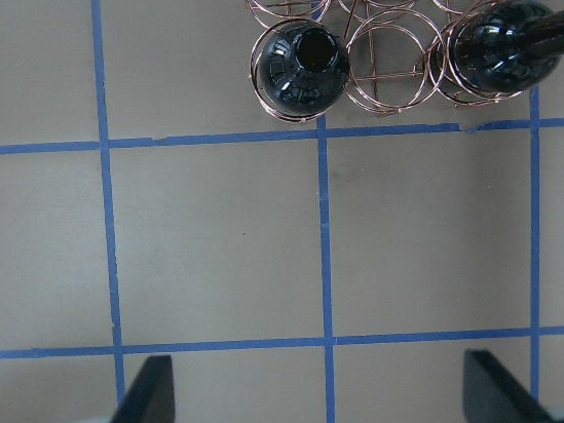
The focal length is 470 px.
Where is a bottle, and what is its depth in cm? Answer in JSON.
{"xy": [303, 60], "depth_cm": 27.5}
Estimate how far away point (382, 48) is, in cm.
52.3
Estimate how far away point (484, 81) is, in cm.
38.1
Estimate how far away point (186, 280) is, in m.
0.55
